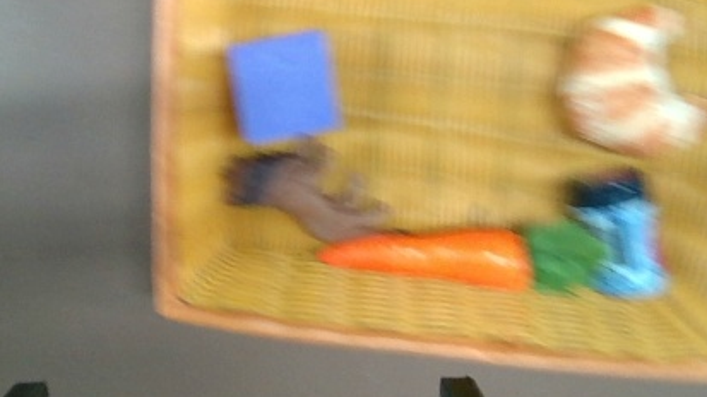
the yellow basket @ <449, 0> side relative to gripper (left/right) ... Right.
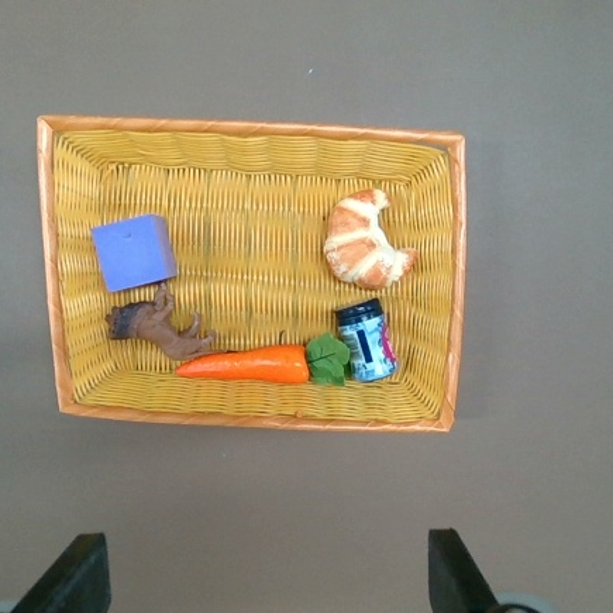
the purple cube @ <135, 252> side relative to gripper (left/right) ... Left.
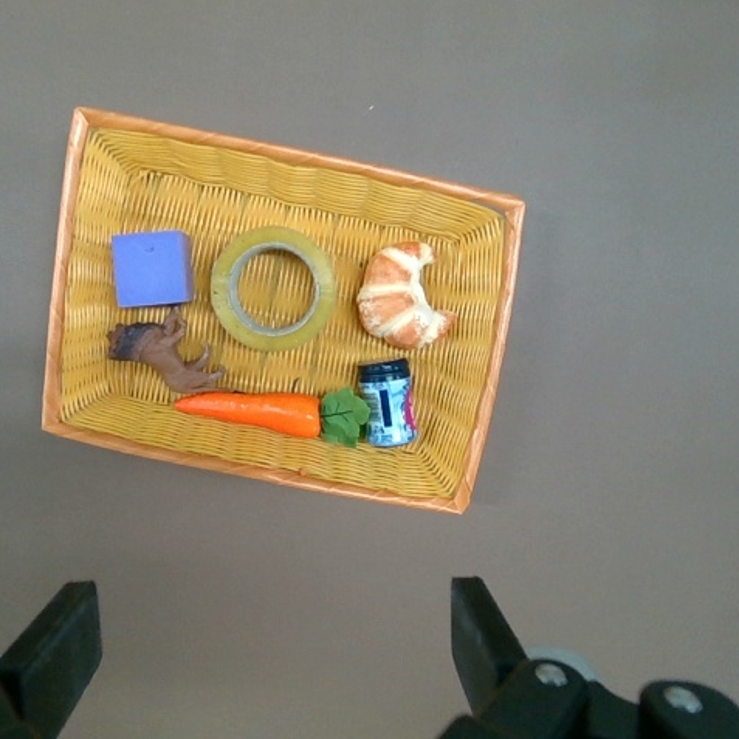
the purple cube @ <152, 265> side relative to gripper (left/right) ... Left.
